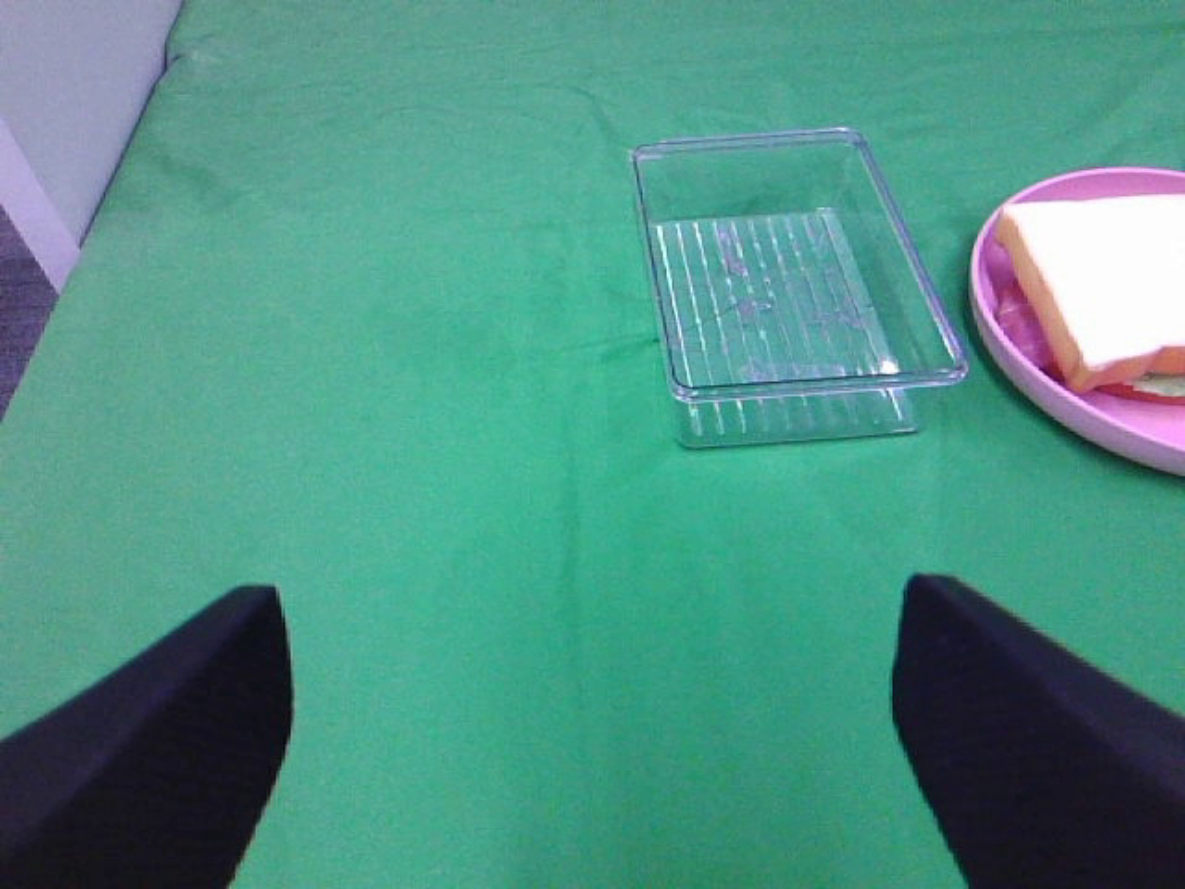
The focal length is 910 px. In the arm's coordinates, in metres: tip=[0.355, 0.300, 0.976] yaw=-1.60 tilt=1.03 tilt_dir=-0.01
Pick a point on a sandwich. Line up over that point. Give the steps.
Sandwich: at (1111, 278)
Going straight down, the gripper lands: below the image
Offset right in the image ≈ 0.256 m
Offset up in the image ≈ 0.277 m
Image right, in the arm's axes = (cos(yaw), sin(yaw)) = (cos(-1.60), sin(-1.60)) = (-0.029, -1.000)
Image up, in the arm's axes = (-sin(yaw), cos(yaw)) = (1.000, -0.029)
Move = offset right * image right + offset up * image up = 0.256 * (-0.029, -1.000) + 0.277 * (1.000, -0.029) = (0.270, -0.264) m
New position = tip + move = (0.355, 0.300) + (0.270, -0.264) = (0.625, 0.036) m
Distance to move = sqrt(0.270^2 + (-0.264)^2) = 0.378 m
Already lined up (within 0.02 m)? 0.378 >= 0.02, so no
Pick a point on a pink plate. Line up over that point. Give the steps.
Pink plate: at (1037, 380)
Going straight down, the gripper lands: below the image
Offset right in the image ≈ 0.211 m
Offset up in the image ≈ 0.226 m
Image right, in the arm's axes = (cos(yaw), sin(yaw)) = (cos(-1.60), sin(-1.60)) = (-0.029, -1.000)
Image up, in the arm's axes = (-sin(yaw), cos(yaw)) = (1.000, -0.029)
Move = offset right * image right + offset up * image up = 0.211 * (-0.029, -1.000) + 0.226 * (1.000, -0.029) = (0.220, -0.218) m
New position = tip + move = (0.355, 0.300) + (0.220, -0.218) = (0.575, 0.082) m
Distance to move = sqrt(0.220^2 + (-0.218)^2) = 0.310 m
Already lined up (within 0.02 m)? 0.310 >= 0.02, so no
